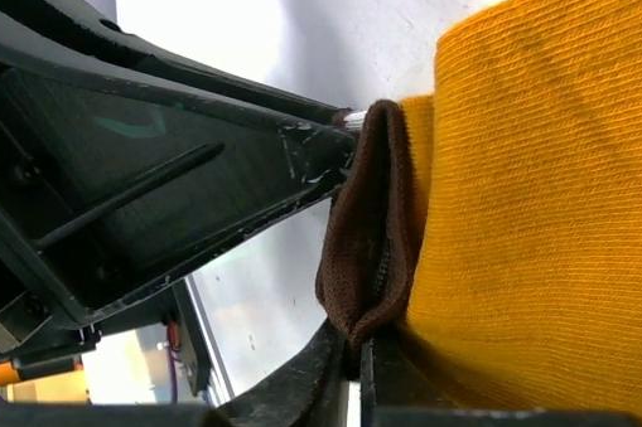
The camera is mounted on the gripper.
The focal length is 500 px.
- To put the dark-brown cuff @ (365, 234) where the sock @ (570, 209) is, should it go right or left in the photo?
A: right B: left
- A
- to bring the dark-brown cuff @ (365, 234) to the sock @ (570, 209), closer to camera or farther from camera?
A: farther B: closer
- B
